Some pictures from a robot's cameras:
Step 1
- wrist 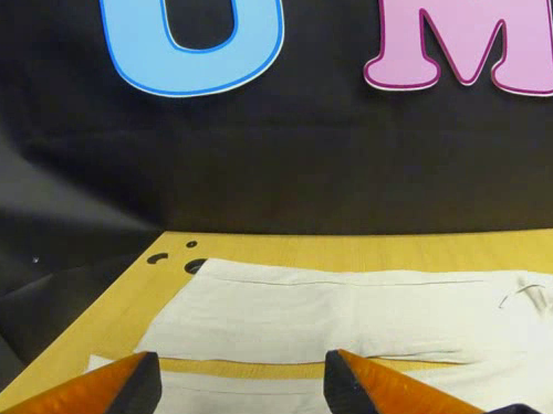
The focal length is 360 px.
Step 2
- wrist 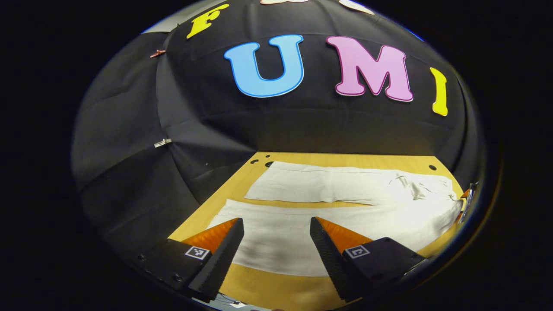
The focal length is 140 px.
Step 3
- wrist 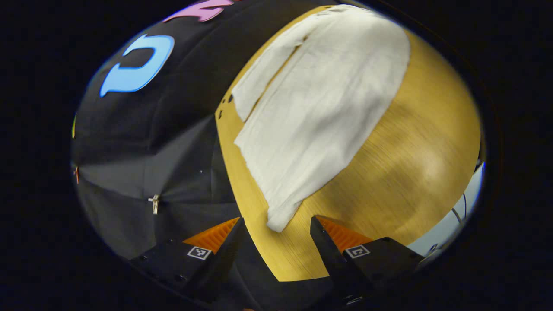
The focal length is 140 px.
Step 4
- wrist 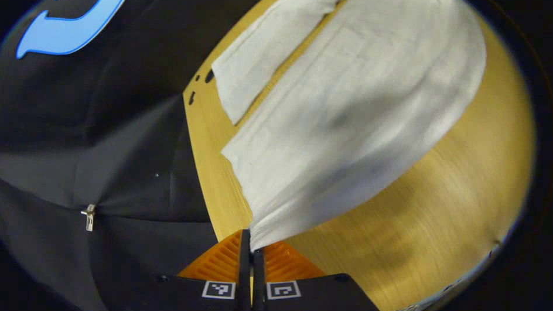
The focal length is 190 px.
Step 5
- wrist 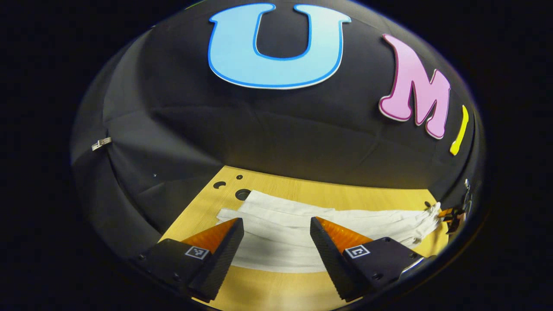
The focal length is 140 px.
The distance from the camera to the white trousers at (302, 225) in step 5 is 30.9 centimeters.
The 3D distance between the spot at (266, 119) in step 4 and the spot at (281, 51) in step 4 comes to 14.2 centimeters.
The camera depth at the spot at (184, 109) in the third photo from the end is 47.0 centimeters.
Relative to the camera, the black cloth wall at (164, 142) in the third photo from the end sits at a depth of 48.2 centimeters.
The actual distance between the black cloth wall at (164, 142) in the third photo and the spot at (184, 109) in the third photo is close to 20.0 centimeters.
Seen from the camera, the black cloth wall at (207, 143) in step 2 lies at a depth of 71.2 centimeters.
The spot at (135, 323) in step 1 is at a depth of 47.0 centimeters.
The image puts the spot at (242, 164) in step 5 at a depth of 48.2 centimeters.
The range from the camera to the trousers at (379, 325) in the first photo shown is 44.0 centimeters.
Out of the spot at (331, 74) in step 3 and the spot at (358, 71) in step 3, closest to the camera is the spot at (358, 71) in step 3.
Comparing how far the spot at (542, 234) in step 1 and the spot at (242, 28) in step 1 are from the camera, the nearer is the spot at (242, 28) in step 1.
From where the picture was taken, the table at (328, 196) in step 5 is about 42.1 centimeters away.
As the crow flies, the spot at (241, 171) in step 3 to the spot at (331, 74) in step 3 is 26.3 centimeters.
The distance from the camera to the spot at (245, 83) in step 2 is 47.8 centimeters.
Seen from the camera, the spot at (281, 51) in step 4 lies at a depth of 26.1 centimeters.
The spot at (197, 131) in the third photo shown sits 57.5 centimeters from the camera.
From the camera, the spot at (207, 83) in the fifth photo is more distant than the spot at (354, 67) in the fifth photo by 7.0 centimeters.
